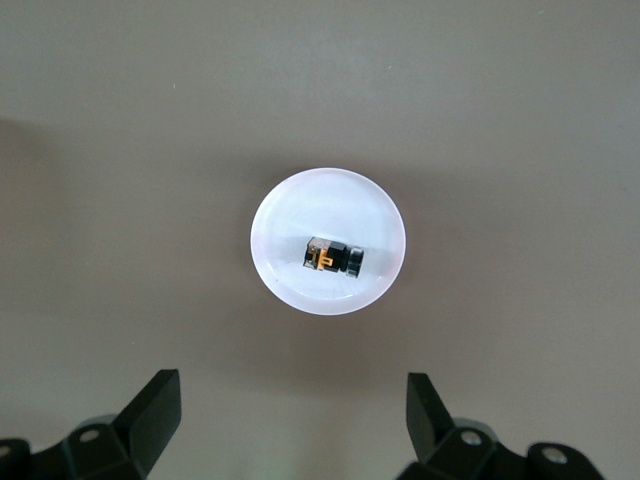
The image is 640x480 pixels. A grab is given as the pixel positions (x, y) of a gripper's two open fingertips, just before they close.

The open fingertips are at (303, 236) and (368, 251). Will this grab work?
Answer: Yes

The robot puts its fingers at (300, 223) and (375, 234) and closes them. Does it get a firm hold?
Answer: No

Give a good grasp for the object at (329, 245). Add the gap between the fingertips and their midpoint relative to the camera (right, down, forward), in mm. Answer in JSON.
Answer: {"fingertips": [[298, 249], [368, 258]], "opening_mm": 86, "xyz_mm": [14, 15, 470]}

